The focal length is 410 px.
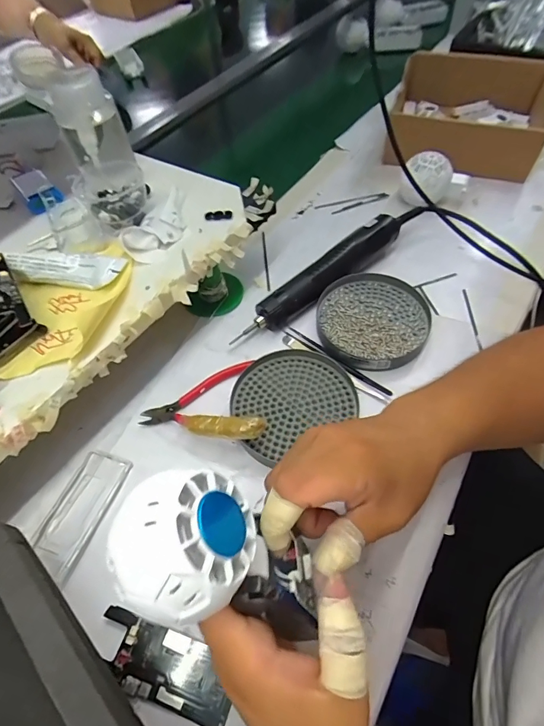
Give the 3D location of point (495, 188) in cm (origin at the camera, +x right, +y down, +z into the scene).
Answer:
(30.6, -23.9, 55.8)

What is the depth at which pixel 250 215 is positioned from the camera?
401mm

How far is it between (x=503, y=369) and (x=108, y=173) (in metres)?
0.409

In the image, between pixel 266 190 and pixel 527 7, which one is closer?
pixel 266 190

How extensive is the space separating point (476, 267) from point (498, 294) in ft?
0.146

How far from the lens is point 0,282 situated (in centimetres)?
32.6

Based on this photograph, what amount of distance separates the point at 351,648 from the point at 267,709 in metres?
0.049

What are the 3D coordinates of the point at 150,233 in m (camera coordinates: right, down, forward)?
(-0.112, -0.120, 0.376)

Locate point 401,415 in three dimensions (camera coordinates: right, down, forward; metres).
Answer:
(0.085, 0.034, 0.265)

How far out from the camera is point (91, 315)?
0.302 meters

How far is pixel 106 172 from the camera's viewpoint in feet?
1.349

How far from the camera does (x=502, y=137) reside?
56.9 cm

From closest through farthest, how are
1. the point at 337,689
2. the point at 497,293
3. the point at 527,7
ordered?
the point at 337,689 → the point at 497,293 → the point at 527,7

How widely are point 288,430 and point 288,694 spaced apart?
0.194 metres

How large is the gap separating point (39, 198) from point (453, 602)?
2.126 feet

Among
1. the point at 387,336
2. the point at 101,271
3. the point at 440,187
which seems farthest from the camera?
the point at 440,187

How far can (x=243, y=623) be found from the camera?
19.5cm

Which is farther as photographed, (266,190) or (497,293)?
(497,293)

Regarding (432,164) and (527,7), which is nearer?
(432,164)

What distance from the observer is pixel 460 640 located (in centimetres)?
46.4

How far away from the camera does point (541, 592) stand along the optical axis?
311mm

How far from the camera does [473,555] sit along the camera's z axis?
19.36 inches

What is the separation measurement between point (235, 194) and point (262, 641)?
387 mm
